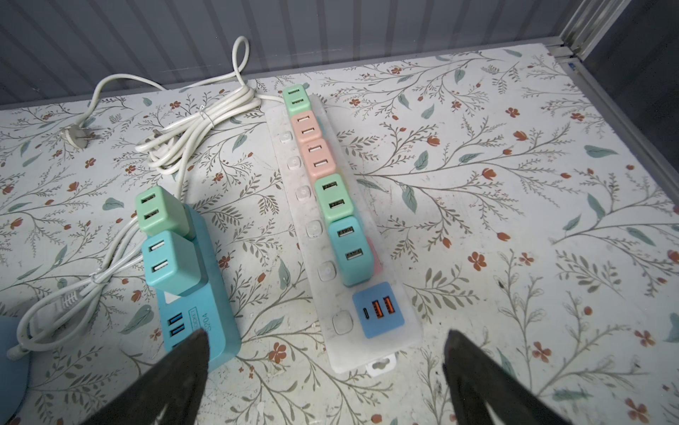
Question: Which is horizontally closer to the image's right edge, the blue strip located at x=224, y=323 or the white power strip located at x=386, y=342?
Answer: the white power strip

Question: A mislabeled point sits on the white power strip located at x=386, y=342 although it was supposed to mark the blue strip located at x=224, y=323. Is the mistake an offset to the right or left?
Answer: right

